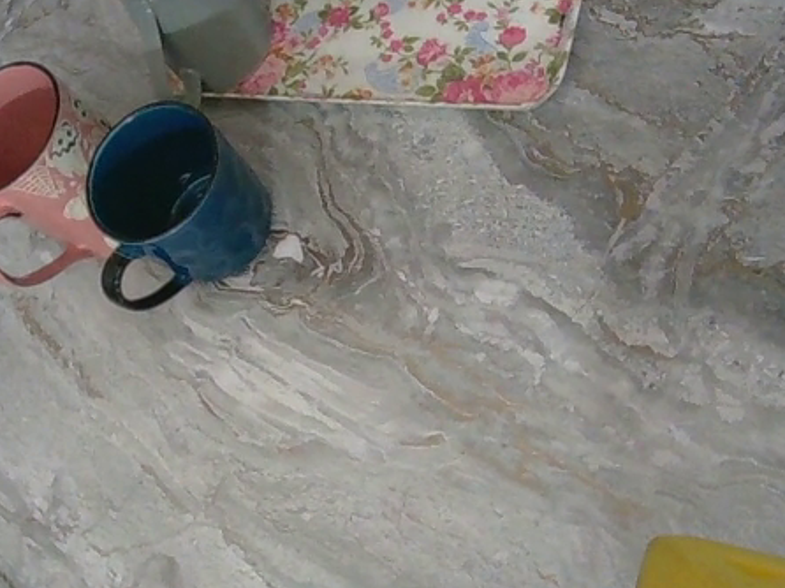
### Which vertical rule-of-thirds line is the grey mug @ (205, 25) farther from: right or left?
right

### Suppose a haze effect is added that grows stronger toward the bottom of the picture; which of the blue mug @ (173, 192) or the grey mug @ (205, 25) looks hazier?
the blue mug

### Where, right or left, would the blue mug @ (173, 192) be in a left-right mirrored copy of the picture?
right

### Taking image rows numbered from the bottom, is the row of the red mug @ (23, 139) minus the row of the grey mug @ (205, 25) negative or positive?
negative

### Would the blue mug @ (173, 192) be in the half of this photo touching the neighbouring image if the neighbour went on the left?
yes

